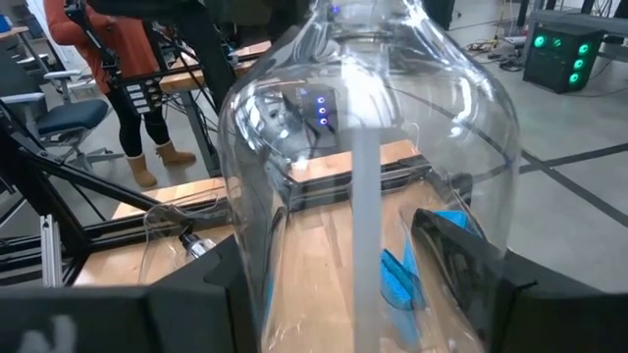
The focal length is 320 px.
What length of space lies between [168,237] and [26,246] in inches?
13.37

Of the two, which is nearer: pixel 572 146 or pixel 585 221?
pixel 585 221

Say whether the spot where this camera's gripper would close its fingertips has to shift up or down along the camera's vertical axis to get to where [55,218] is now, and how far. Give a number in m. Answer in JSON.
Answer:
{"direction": "down", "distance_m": 0.065}

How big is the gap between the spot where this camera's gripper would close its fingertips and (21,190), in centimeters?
68.9

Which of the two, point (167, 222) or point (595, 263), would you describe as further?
point (595, 263)

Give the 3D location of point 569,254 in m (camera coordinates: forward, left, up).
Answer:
(1.566, -1.288, -0.399)

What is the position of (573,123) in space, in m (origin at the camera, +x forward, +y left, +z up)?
(2.634, -2.200, 0.438)

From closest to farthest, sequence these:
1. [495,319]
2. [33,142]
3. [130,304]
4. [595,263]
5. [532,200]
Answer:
[130,304]
[495,319]
[33,142]
[595,263]
[532,200]

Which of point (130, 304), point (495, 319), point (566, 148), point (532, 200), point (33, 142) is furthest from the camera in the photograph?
point (566, 148)

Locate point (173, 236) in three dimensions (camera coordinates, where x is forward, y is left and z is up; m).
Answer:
(0.638, 0.284, -0.126)

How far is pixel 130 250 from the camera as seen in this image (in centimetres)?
65.2

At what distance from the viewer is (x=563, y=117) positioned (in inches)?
108.36

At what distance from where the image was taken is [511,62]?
145.67 inches

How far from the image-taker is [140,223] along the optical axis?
70.0 centimetres

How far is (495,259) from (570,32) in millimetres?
3953

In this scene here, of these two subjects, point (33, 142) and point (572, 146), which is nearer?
point (33, 142)

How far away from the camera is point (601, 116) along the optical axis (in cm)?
266.6

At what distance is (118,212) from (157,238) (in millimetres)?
194

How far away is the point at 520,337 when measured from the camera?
58 millimetres

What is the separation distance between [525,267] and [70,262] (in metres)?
0.801

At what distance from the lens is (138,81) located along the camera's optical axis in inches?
84.71

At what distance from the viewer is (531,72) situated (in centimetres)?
336.5

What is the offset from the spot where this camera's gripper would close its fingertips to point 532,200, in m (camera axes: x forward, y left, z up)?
(1.805, -1.333, -0.138)

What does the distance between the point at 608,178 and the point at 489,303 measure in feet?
8.775

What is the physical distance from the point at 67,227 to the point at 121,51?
5.889ft

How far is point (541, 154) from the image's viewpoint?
2314mm

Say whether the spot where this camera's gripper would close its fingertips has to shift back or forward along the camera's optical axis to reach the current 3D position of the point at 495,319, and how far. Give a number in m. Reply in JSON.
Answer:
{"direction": "back", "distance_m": 0.044}
